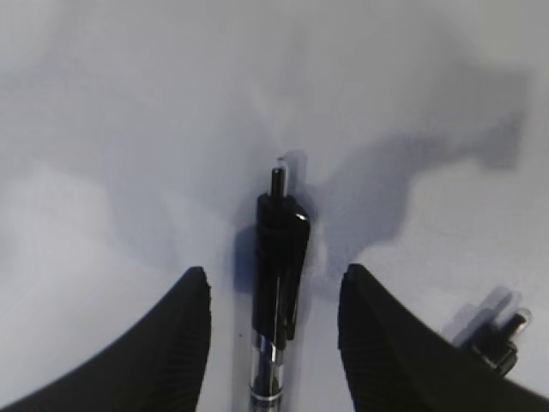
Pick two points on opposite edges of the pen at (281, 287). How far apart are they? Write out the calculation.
Actual size ≈ 1.3 cm
Opposite edges: (254, 286), (298, 288)
Apparent size = √((298 - 254)² + (288 - 286)²) = 44 px
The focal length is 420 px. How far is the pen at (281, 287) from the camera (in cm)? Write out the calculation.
Distance from the camera = focal length × actual size / apparent size = 420 × 1.3 / 44 = 12.4 cm
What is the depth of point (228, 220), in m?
0.131
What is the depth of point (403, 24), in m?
0.113
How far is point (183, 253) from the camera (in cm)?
13.4
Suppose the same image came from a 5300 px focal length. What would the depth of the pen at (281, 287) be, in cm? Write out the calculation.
Distance from the camera = focal length × actual size / apparent size = 5300 × 1.3 / 44 = 156.6 cm
